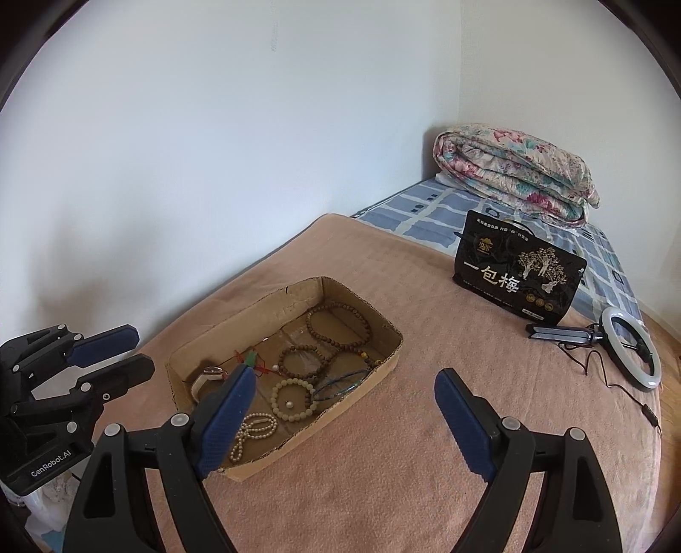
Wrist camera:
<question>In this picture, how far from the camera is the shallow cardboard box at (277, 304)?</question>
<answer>The camera is 366 mm from the shallow cardboard box at (277, 304).</answer>
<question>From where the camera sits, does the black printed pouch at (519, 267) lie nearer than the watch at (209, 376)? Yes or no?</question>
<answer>No.</answer>
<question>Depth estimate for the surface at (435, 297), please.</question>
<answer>It's roughly 445 mm from the lens.</answer>
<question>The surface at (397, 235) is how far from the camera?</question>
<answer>That's 596 mm.</answer>
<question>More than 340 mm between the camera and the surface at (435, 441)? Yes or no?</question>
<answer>No.</answer>
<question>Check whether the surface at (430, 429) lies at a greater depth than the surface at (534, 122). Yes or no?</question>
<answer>No.</answer>
